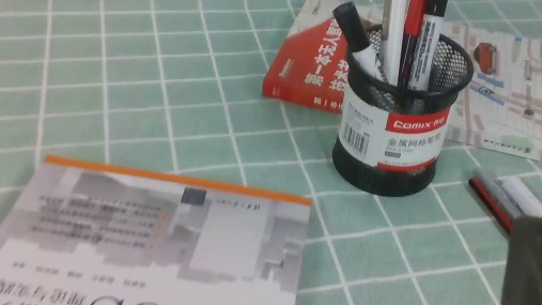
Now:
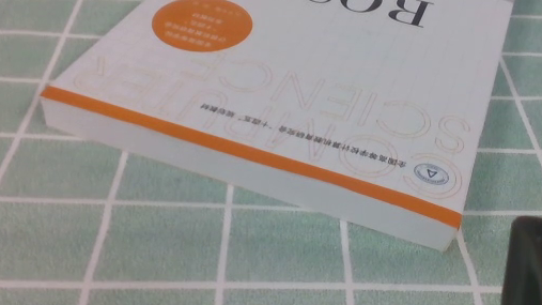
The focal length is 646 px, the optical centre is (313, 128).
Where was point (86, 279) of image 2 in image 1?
out of view
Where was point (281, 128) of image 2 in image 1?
out of view
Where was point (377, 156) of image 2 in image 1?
out of view
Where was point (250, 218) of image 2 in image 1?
out of view
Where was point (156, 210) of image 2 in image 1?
out of view
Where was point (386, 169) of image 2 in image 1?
out of view
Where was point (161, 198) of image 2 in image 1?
out of view
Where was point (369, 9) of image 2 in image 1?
out of view
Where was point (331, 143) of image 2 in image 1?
out of view
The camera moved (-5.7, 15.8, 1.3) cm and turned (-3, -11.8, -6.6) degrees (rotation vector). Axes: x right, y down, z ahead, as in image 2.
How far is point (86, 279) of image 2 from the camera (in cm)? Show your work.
In image 1: out of view, so can't triangulate
Depth by eye ≈ 24.6 cm
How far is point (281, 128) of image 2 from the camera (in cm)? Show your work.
In image 1: out of view, so can't triangulate
Depth by eye ≈ 28.6 cm
